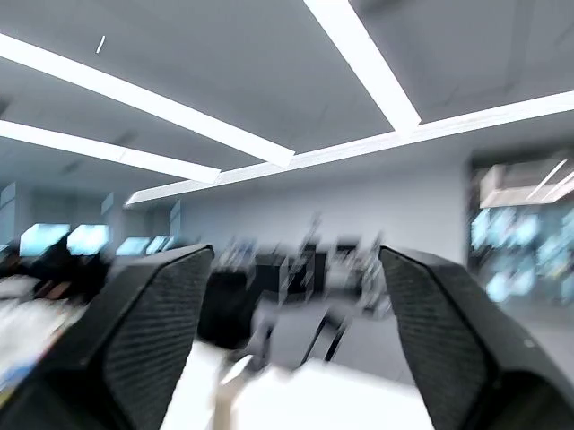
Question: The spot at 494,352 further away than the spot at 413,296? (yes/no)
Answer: no

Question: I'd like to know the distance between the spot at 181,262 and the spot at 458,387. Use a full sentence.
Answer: The real-world distance between the spot at 181,262 and the spot at 458,387 is approximately 2.9 inches.

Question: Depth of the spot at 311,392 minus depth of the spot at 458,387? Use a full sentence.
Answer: The spot at 311,392 is farther from the camera than the spot at 458,387 by 25.4 inches.

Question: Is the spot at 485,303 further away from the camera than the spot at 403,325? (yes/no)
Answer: no

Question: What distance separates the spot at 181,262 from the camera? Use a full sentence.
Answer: The distance from the camera to the spot at 181,262 is 2.9 inches.

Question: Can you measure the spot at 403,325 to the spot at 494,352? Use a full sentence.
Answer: The spot at 403,325 and the spot at 494,352 sit about 1.3 inches from each other.

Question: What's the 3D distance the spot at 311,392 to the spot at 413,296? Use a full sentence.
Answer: A string stretched from the spot at 311,392 to the spot at 413,296 would measure 29.2 inches.

